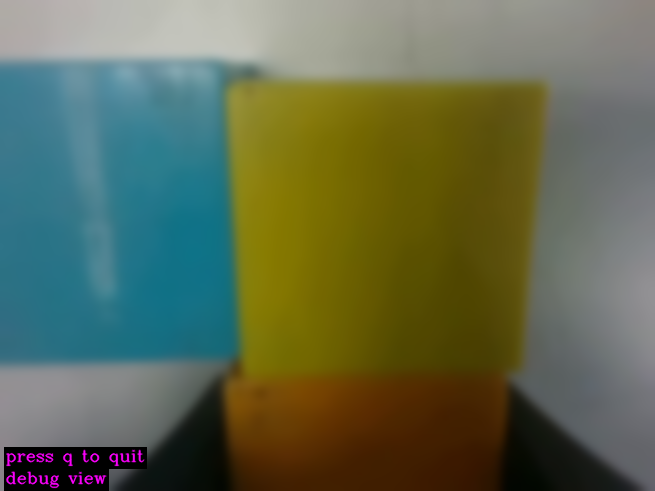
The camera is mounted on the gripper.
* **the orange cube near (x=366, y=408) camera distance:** 10.1 centimeters
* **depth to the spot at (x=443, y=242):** 9.3 centimeters
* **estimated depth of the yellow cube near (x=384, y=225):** 9.2 centimeters
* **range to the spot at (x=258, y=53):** 11.6 centimeters
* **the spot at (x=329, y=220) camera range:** 9.1 centimeters
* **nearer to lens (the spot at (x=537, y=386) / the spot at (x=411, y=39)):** the spot at (x=411, y=39)
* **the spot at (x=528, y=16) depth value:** 11.3 centimeters
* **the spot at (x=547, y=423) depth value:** 10.8 centimeters
